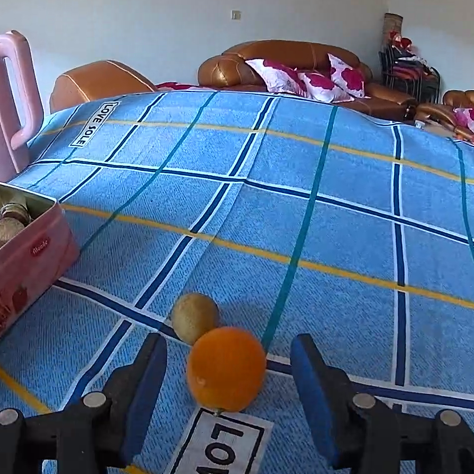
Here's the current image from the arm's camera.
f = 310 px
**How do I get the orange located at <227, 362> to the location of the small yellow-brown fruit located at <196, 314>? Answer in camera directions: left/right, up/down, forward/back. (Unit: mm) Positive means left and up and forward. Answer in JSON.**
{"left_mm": 15, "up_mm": 15, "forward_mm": 29}

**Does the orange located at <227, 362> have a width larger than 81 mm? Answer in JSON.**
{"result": false}

